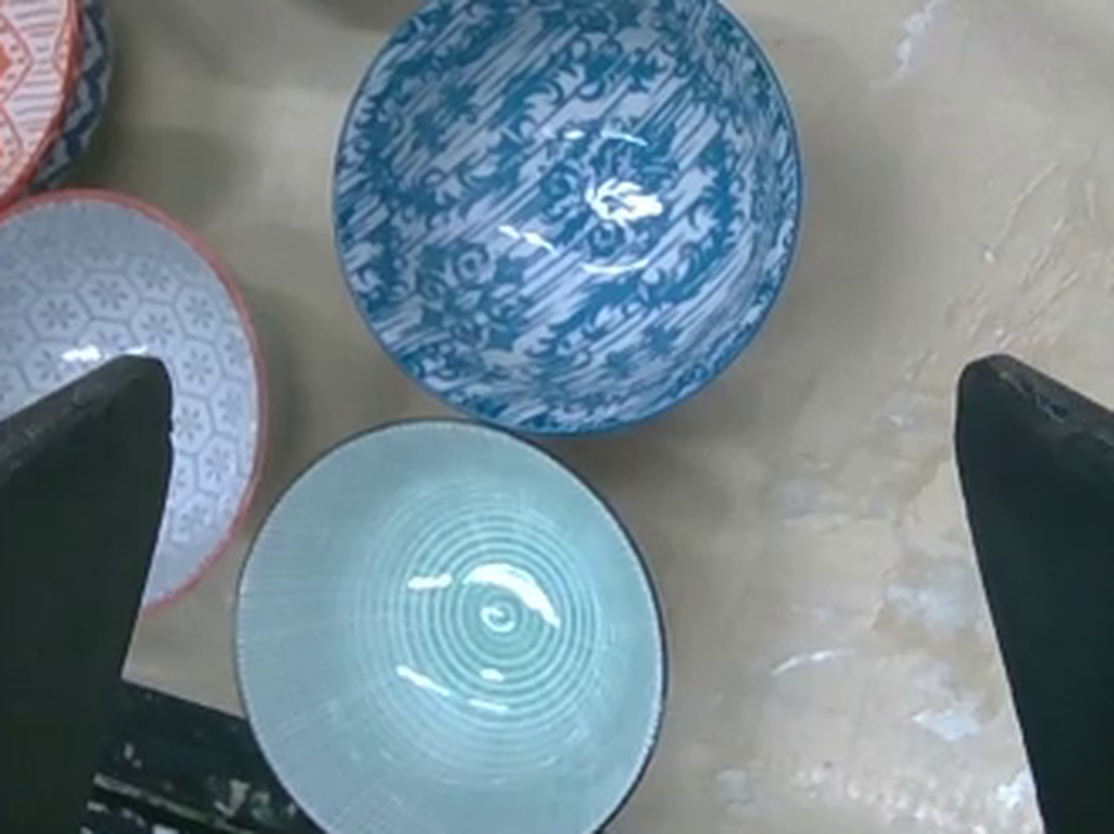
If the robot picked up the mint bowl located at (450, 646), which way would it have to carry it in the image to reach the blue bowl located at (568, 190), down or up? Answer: up
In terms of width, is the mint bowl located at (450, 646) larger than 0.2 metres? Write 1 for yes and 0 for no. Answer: 0
